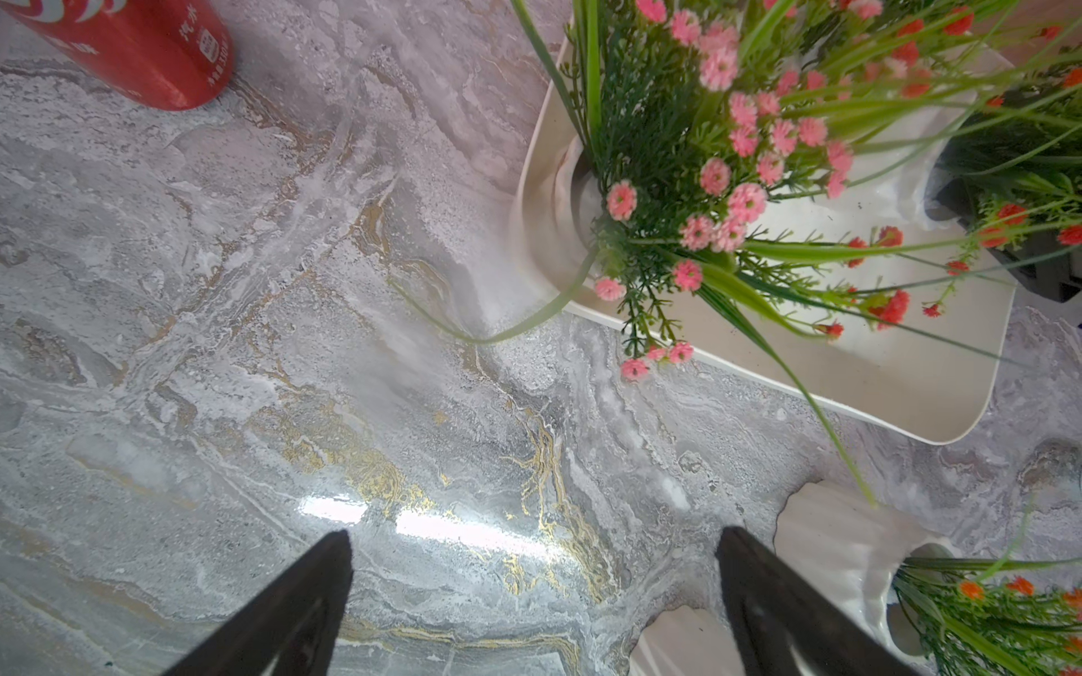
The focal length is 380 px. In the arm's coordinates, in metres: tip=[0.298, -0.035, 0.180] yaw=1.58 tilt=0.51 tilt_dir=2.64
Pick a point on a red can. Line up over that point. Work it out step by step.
Red can: pixel (155, 48)
Spot straight below the gripper: (472, 405)
Offset right in the image: about -0.142 m
Offset up in the image: about 0.168 m
Image right, in the arm's axes = (cos(yaw), sin(yaw)) = (cos(1.58), sin(1.58)) = (-0.009, 1.000)
Image up, in the arm's axes = (-sin(yaw), cos(yaw)) = (-1.000, -0.009)
Move = offset right * image right + offset up * image up = -0.142 * (-0.009, 1.000) + 0.168 * (-1.000, -0.009) = (-0.167, -0.144) m
New position = tip + move = (0.298, -0.035) + (-0.167, -0.144) = (0.131, -0.179) m
Distance to move = sqrt((-0.167)^2 + (-0.144)^2) = 0.221 m
Lined up before the move (within 0.02 m)? 0.221 >= 0.02, so no
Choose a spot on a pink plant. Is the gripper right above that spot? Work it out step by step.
Pink plant: pixel (621, 200)
Spot straight below the gripper: (472, 405)
Offset right in the image: about 0.034 m
Offset up in the image: about 0.090 m
Image right, in the arm's axes = (cos(yaw), sin(yaw)) = (cos(1.58), sin(1.58)) = (-0.009, 1.000)
Image up, in the arm's axes = (-sin(yaw), cos(yaw)) = (-1.000, -0.009)
Move = offset right * image right + offset up * image up = 0.034 * (-0.009, 1.000) + 0.090 * (-1.000, -0.009) = (-0.090, 0.033) m
New position = tip + move = (0.298, -0.035) + (-0.090, 0.033) = (0.208, -0.002) m
Distance to move = sqrt((-0.090)^2 + 0.033^2) = 0.096 m
Lined up (within 0.02 m)? 0.096 >= 0.02, so no
